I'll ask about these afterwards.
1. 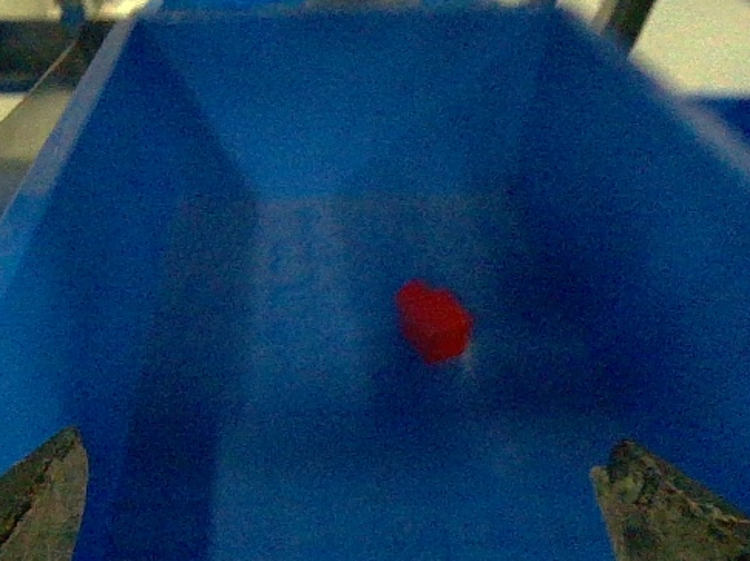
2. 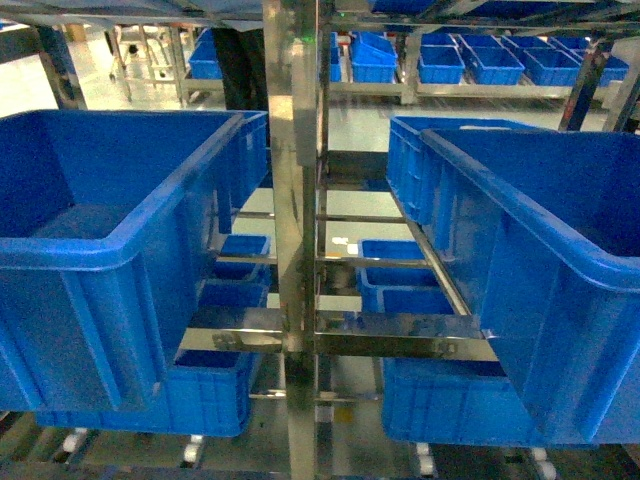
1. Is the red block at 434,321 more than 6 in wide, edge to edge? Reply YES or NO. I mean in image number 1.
NO
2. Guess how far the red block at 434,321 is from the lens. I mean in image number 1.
16.6 in
